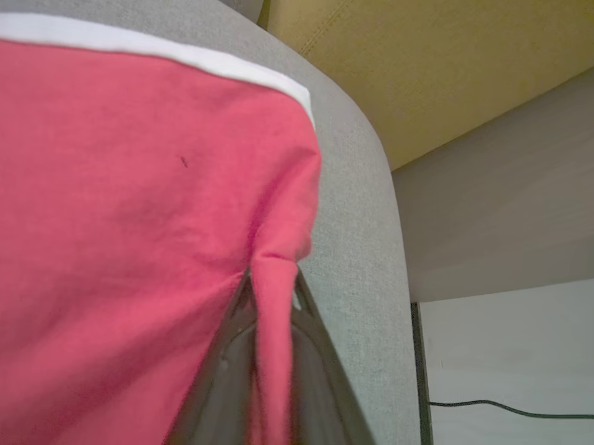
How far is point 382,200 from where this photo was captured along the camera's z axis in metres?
0.286

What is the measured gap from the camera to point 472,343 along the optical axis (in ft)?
2.087

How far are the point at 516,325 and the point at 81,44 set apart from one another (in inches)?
29.11

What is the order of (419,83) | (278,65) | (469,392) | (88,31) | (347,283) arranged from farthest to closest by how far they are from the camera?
1. (469,392)
2. (419,83)
3. (278,65)
4. (347,283)
5. (88,31)

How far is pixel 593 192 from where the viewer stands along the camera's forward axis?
36.0 cm

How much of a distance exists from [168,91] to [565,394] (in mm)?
707

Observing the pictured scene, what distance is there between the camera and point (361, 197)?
25.5 centimetres

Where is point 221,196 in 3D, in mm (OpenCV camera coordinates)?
(-38, -13, 153)

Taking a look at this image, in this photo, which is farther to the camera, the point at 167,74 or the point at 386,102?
the point at 386,102

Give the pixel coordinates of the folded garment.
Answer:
(75, 217)

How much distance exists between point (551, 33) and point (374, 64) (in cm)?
17.5

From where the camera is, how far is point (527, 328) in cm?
57.3

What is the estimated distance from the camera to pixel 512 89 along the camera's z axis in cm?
39.9

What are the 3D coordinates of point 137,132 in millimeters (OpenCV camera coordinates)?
(-77, -44, 144)

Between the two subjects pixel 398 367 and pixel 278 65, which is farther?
pixel 278 65

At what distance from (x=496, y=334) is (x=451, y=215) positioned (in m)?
0.307

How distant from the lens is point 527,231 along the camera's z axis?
1.315 ft

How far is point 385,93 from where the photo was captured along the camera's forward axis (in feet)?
1.314
